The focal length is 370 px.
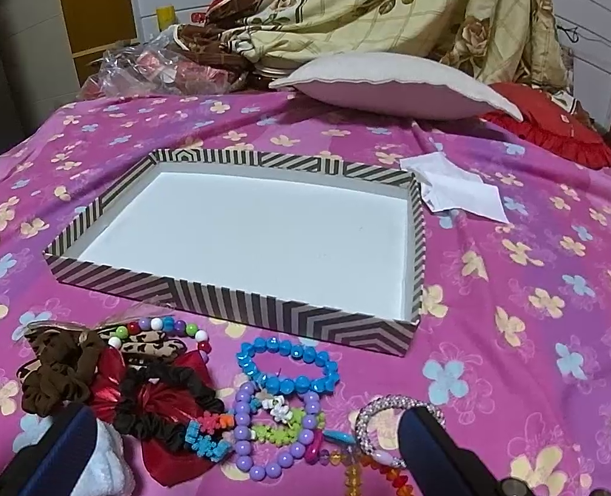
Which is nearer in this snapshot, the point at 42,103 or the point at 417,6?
the point at 417,6

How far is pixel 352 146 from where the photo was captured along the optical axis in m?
0.554

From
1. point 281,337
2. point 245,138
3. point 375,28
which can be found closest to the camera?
point 281,337

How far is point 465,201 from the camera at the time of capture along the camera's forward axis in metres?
0.414

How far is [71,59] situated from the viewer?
4.077ft

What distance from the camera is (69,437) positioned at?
2.92 inches

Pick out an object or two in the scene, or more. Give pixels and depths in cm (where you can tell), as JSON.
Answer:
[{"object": "pale cushion", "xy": [394, 85], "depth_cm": 55.6}, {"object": "blue bead bracelet", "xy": [288, 370]}, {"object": "red bow", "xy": [176, 458], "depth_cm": 17.5}, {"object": "purple bead bracelet", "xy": [261, 439]}, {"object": "striped tray", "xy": [243, 306], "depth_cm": 25.9}, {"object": "multicoloured bead string", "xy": [164, 327]}]

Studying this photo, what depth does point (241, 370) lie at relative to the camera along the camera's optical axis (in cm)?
24.4

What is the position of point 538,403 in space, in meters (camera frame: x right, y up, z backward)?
(0.179, -0.104, -0.219)

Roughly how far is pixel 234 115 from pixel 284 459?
626 mm

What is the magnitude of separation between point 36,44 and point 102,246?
1.599m

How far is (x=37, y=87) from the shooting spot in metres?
1.313

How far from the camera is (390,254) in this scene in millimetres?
345

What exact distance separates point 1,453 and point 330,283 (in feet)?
0.976

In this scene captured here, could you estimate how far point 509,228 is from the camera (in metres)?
0.402

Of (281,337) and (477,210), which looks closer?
(281,337)

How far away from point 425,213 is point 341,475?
0.302m

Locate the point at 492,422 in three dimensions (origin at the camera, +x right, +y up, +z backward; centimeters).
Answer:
(13.5, -11.2, -21.3)
